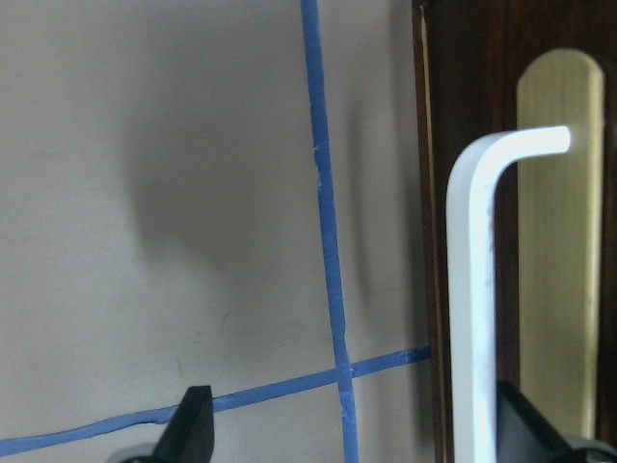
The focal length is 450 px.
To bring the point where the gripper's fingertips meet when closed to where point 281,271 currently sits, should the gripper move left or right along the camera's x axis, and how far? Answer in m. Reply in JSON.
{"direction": "left", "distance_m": 0.031}

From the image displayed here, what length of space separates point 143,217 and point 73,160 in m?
0.045

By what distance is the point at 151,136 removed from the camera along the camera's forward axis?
244 mm

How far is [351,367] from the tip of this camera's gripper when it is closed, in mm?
141

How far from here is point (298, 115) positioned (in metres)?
0.263

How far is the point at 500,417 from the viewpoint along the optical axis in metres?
0.135

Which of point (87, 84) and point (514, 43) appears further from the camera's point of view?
point (87, 84)

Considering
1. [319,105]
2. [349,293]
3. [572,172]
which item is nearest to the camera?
[572,172]

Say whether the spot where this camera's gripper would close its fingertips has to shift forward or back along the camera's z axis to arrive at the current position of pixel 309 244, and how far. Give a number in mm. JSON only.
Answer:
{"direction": "forward", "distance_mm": 117}

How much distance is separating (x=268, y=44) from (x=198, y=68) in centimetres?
4.2

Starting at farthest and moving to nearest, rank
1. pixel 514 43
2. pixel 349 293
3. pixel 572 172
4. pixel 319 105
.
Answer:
pixel 349 293
pixel 319 105
pixel 514 43
pixel 572 172

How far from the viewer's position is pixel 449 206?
0.152 metres

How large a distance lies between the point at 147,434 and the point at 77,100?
0.194 metres

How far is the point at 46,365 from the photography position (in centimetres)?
24.6

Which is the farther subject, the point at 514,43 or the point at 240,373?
the point at 240,373

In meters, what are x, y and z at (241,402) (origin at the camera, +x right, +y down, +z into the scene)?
(-0.044, 0.106, 0.280)

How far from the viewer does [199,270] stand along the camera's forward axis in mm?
261

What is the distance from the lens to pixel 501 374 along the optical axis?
0.617 feet

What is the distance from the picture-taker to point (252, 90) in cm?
25.5

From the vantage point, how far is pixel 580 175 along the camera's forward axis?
150 mm

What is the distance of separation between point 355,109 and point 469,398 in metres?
0.183

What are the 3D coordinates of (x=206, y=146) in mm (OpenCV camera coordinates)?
(-59, -49, 252)

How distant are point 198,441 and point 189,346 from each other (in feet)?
0.469

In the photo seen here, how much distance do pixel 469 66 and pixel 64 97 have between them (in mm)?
206

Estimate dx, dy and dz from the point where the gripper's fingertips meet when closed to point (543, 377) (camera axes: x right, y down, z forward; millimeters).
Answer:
(76, -2, 10)

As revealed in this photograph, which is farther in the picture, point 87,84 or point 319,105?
point 319,105

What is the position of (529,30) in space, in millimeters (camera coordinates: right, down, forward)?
(87, -81, 177)
